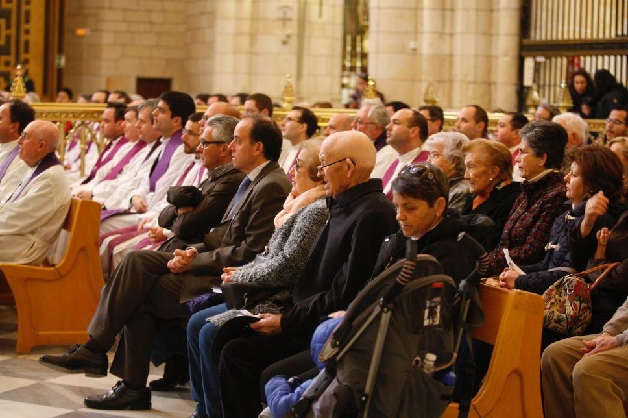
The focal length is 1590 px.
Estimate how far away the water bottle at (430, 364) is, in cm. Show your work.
Edge pixels: (430, 353), (427, 373)
True size ≈ 7.2 cm
Apparent size = √((430 - 427)² + (373 - 353)²) = 20 px
Distance from the camera = focal length × true size / apparent size = 1590 × 7.2 / 20 = 572.4 cm
